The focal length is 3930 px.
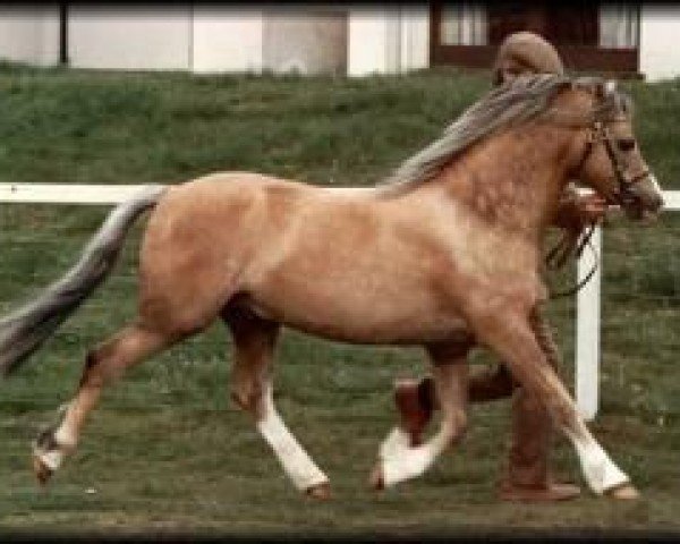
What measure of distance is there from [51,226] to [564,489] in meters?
8.73

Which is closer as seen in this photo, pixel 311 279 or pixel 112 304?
pixel 311 279

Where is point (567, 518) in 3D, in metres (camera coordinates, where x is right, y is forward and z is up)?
(0.84, 14.57, -0.91)

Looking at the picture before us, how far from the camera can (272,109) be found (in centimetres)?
2863

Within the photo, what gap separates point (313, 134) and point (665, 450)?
31.1 ft

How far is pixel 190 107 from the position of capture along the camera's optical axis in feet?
94.6

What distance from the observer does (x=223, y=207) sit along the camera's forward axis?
14.7 metres

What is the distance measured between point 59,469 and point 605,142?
124 inches

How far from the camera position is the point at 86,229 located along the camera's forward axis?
79.0 ft

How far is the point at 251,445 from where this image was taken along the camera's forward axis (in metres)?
17.9

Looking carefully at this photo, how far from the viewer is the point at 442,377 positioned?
15.1 meters

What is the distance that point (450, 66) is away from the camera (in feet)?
111

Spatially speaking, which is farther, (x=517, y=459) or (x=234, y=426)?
(x=234, y=426)

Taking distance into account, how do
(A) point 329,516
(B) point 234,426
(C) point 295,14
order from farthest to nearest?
(C) point 295,14 → (B) point 234,426 → (A) point 329,516

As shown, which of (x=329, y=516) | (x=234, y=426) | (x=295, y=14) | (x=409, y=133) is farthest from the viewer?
(x=295, y=14)

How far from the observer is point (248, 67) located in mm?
34687

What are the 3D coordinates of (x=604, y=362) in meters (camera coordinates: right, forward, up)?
(1.38, 20.56, -0.47)

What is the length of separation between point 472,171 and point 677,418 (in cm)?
475

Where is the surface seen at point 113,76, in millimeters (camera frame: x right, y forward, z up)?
(-1826, 31736, 1579)

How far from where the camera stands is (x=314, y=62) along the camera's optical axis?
3584cm

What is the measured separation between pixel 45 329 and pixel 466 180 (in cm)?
176

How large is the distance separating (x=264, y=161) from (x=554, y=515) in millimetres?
12099

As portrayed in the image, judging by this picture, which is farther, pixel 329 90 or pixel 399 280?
pixel 329 90
